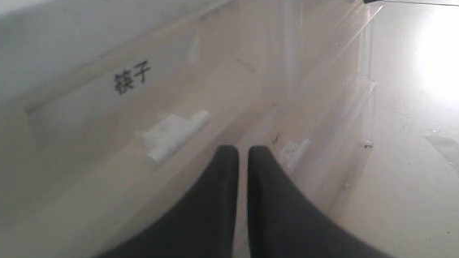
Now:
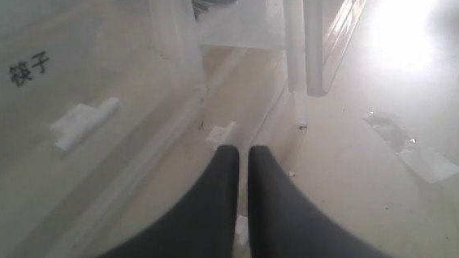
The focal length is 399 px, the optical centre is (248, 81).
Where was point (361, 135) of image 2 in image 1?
[422, 154]
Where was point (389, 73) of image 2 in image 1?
[454, 92]
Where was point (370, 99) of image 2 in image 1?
[433, 118]
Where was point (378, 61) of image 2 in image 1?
[443, 79]
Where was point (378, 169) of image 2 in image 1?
[440, 191]
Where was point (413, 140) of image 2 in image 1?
out of view
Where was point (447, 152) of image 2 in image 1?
out of view
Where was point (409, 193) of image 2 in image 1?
out of view
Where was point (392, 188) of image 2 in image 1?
[456, 212]
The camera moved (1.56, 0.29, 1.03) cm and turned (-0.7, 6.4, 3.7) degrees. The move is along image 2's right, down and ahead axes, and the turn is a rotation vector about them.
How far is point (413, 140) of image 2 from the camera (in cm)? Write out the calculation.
Match in image 1: out of view, so can't triangulate
Depth ~ 35.6 cm
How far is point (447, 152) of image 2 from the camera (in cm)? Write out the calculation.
Match in image 1: out of view, so can't triangulate
Depth ~ 33.9 cm
